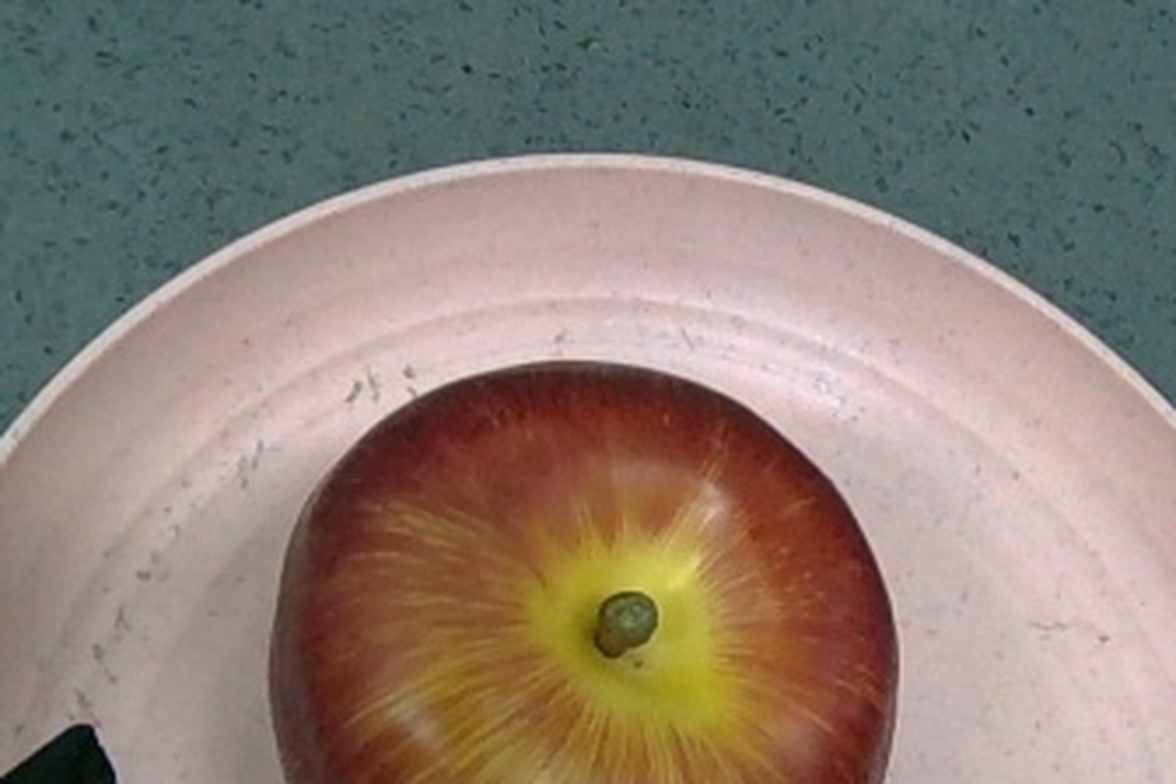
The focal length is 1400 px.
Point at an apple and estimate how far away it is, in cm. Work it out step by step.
Location: (582, 642)
Opposite edges: (271, 687), (894, 687)
Apparent span = 894 − 271 = 623 px
Physical span ≈ 7.1 cm
Distance = focal length × physical span / apparent span = 1400 × 7.1 / 623 = 16.0 cm
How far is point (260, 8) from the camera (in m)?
0.28
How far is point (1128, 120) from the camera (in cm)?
30.6
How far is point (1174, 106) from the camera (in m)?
0.31
